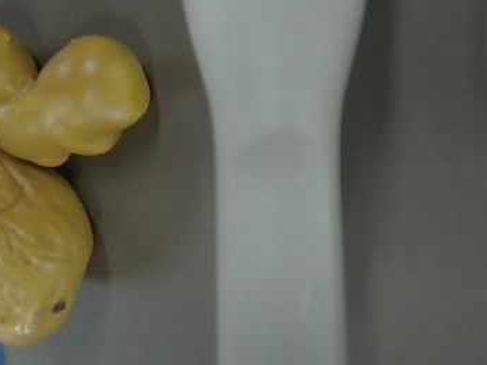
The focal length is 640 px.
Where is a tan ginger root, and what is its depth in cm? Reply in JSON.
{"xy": [56, 112], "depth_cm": 23.3}
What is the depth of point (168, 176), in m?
0.25
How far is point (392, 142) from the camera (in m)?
0.20
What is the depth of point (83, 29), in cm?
25.6
